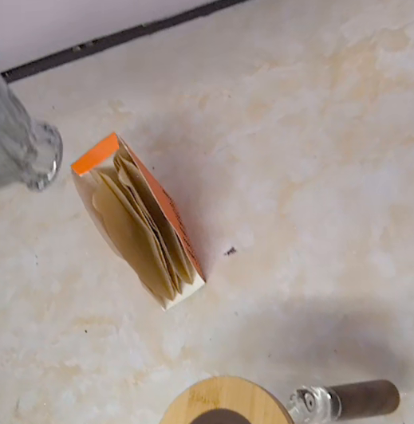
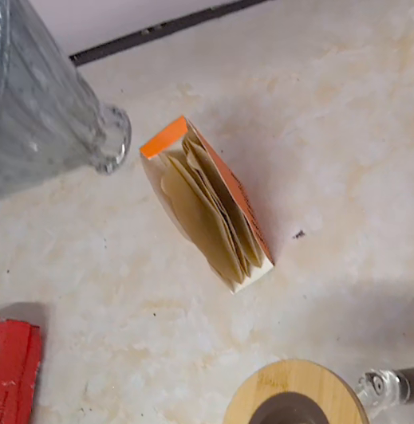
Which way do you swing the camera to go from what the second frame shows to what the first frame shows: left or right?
Right.

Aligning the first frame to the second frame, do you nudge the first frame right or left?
Right.

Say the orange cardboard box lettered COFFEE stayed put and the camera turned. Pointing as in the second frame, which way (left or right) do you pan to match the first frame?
Right.

